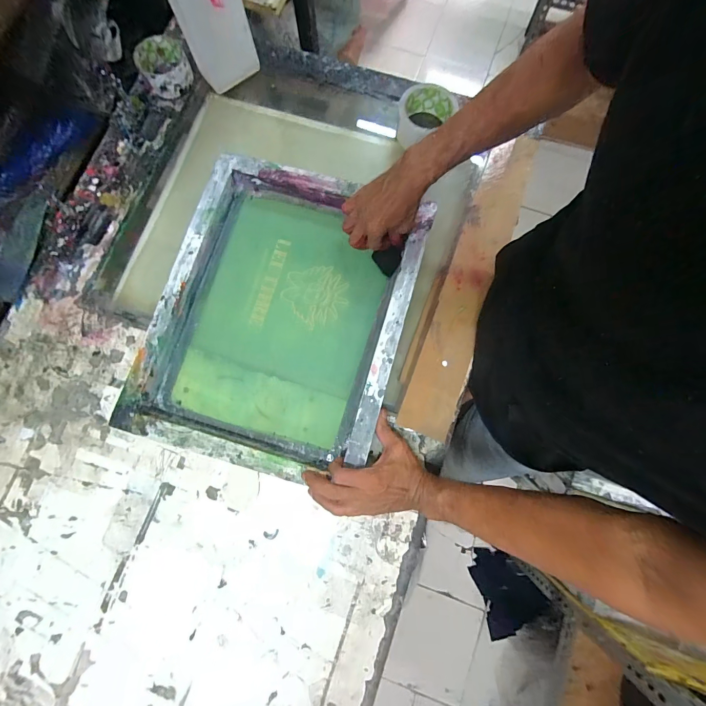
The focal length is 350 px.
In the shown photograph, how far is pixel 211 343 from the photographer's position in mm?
537

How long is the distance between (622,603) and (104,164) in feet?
2.85

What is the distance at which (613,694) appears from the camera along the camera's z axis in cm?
72.1

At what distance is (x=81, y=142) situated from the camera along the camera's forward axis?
76.1 cm

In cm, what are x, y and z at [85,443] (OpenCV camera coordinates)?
(-39.1, 13.2, 50.7)

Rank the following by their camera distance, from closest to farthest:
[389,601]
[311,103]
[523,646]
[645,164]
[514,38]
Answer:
[645,164] → [389,601] → [311,103] → [523,646] → [514,38]

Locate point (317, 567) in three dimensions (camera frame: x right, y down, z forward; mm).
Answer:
(-48, 296, 479)

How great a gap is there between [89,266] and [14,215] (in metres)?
0.36

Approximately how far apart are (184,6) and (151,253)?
0.35 meters

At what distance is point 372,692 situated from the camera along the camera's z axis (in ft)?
1.46

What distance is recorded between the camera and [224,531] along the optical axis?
1.602 ft

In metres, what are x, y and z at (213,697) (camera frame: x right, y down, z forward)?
(-0.179, 0.441, 0.445)

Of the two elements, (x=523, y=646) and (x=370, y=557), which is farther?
(x=523, y=646)

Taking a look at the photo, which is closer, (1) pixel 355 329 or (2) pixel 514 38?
(1) pixel 355 329

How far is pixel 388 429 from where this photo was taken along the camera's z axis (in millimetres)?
487

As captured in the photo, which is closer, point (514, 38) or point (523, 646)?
point (523, 646)

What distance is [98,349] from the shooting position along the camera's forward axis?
0.53 m

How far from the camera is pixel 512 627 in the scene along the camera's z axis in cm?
108.2

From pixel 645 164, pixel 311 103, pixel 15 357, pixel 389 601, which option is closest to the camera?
pixel 645 164

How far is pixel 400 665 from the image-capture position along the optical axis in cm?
113.3

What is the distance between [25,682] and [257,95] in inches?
37.34

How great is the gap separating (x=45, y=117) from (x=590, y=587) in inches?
44.82

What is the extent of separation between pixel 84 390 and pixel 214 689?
445 millimetres
